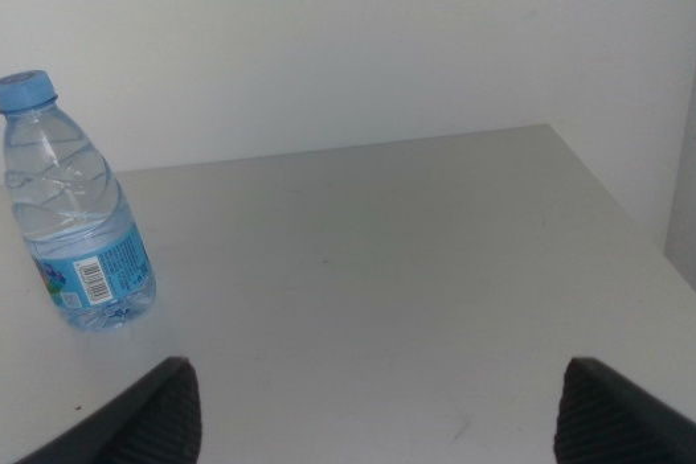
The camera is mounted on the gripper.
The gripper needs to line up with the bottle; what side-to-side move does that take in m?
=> The side-to-side move that centers the gripper on the bottle is 0.172 metres left.
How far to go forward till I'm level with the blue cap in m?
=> Counting only the direction the gripper points, the blue cap is ahead of the jaw tips by 0.237 metres.
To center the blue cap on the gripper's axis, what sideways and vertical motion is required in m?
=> Lining the jaws up with the blue cap requires a translation of 0.188 metres left and 0.032 metres up.
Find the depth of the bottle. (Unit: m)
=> From the lens, the bottle is about 0.356 metres away.
